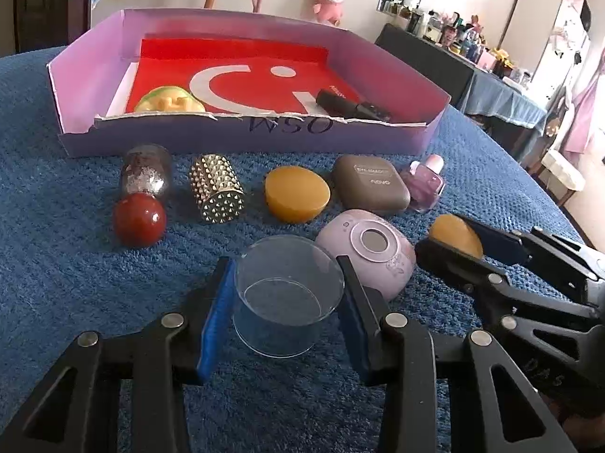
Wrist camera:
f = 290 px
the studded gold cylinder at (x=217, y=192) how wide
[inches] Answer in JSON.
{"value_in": 1.0}

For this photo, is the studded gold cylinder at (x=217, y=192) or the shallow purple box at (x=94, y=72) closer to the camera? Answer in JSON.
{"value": "studded gold cylinder"}

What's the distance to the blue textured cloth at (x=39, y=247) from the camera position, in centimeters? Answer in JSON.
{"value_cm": 11.0}

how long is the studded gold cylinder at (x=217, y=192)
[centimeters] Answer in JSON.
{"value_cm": 3.8}

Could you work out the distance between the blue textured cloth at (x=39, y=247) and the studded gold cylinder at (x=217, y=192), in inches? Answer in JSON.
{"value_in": 4.1}

